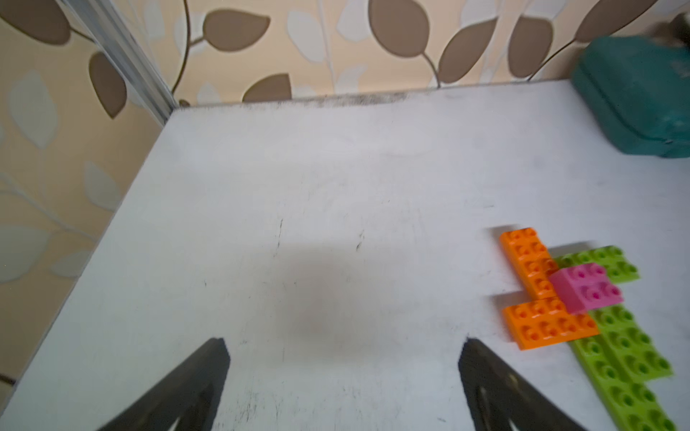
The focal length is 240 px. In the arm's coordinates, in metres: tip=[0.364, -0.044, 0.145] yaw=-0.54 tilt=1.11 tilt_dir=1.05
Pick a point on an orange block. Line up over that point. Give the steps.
Orange block: at (540, 322)
Going straight down, the gripper lands at: (349, 380)
Gap right in the picture ≈ 0.160 m
Gap up in the picture ≈ 0.035 m
Picture right, in the arm's axes = (cos(yaw), sin(yaw)) = (cos(-0.54), sin(-0.54)) = (0.858, -0.514)
Picture up, in the arm's axes = (-sin(yaw), cos(yaw)) = (0.514, 0.858)
Move = gap right · picture right + gap up · picture up = 0.160 · (0.858, -0.514) + 0.035 · (0.514, 0.858) = (0.155, -0.052) m
New position = tip + move = (0.364, -0.044) + (0.155, -0.052) = (0.519, -0.096) m
Length of the move = √(0.155² + (-0.052)²) = 0.163 m
Lined up to begin with (within 0.02 m)? 0.163 ≥ 0.02, so no
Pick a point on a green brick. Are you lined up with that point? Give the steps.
Green brick: at (609, 256)
Going straight down, the gripper lands at: (349, 380)
Gap right in the picture ≈ 0.244 m
Gap up in the picture ≈ 0.088 m
Picture right, in the arm's axes = (cos(yaw), sin(yaw)) = (cos(-0.54), sin(-0.54)) = (0.858, -0.514)
Picture up, in the arm's axes = (-sin(yaw), cos(yaw)) = (0.514, 0.858)
Move = gap right · picture right + gap up · picture up = 0.244 · (0.858, -0.514) + 0.088 · (0.514, 0.858) = (0.255, -0.050) m
New position = tip + move = (0.364, -0.044) + (0.255, -0.050) = (0.619, -0.094) m
Length of the move = √(0.255² + (-0.050)²) = 0.260 m
Lined up (within 0.02 m)? 0.260 ≥ 0.02, so no
